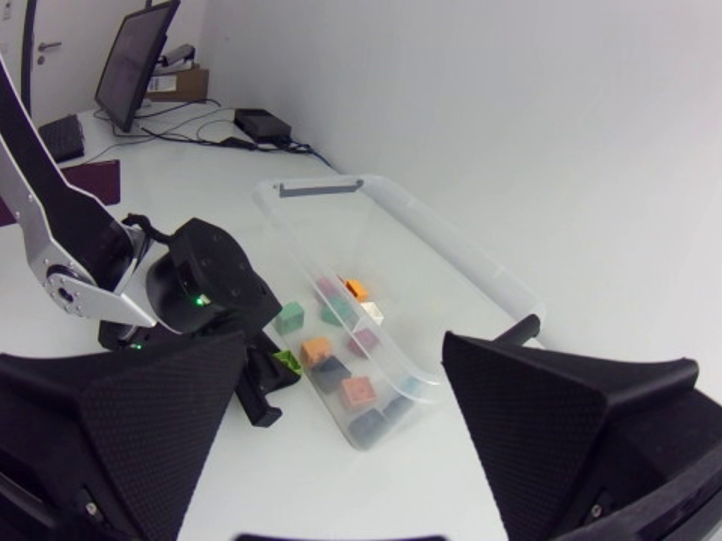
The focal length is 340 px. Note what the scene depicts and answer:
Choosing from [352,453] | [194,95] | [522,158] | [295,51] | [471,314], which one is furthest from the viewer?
[194,95]

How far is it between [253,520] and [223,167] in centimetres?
76.1

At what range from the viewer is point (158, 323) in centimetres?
21.0

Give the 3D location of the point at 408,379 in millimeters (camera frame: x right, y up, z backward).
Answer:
(29, -66, -197)

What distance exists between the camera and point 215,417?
8.1cm

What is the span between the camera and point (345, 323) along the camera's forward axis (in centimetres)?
23.7

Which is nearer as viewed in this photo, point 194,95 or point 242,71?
point 242,71

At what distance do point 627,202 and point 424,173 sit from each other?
41.6cm

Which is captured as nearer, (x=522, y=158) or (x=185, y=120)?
(x=522, y=158)

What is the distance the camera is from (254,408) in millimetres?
253

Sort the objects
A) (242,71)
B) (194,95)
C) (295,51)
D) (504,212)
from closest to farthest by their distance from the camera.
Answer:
(504,212), (295,51), (242,71), (194,95)

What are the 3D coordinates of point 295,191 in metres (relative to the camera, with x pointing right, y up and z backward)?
(-0.075, 0.090, -0.381)

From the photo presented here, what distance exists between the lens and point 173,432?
60 millimetres

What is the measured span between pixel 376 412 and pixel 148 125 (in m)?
1.152

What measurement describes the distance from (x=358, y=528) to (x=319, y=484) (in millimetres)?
58

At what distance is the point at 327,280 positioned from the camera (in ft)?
0.818

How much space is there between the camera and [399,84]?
0.677 metres

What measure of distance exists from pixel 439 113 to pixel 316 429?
59.2 centimetres

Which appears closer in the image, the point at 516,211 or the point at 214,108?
the point at 516,211

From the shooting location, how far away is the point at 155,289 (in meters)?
0.196

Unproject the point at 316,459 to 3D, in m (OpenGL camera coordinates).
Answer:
(-0.042, -0.189, -0.302)

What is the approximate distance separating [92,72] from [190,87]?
0.854 meters

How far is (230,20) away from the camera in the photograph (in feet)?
4.586
